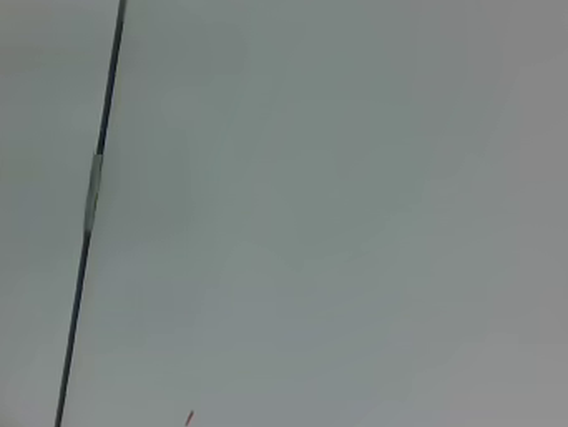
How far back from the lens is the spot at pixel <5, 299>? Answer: It's roughly 54.2 centimetres from the lens.
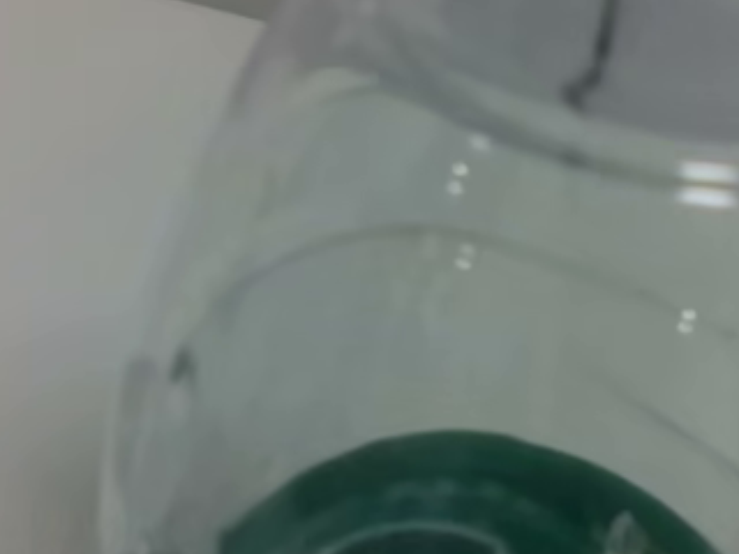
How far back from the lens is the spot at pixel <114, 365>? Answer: It's roughly 25.1 centimetres from the lens.
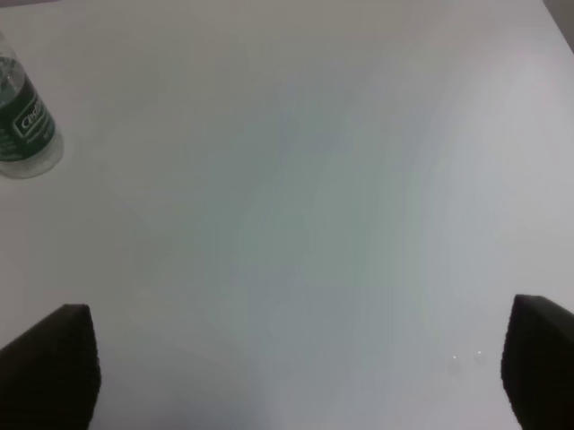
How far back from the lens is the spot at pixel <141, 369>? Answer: It's roughly 34.9 centimetres from the lens.
